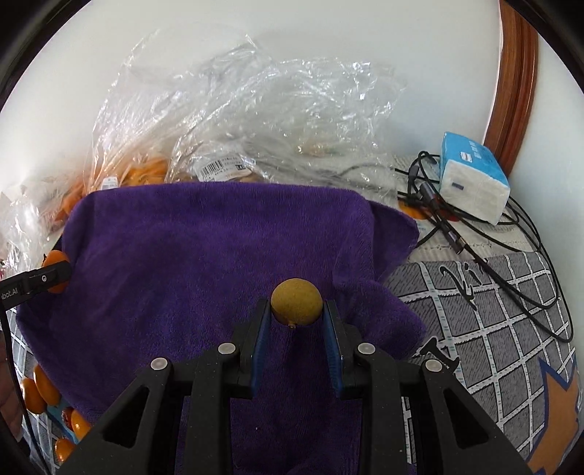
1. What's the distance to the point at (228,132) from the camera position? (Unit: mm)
220 millimetres
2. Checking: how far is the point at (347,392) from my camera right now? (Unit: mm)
62 millimetres
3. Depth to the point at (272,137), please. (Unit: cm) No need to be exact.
22 centimetres
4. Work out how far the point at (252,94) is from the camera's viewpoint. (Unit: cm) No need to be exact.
20 centimetres
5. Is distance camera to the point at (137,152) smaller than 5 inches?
No
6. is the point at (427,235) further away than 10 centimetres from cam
Yes
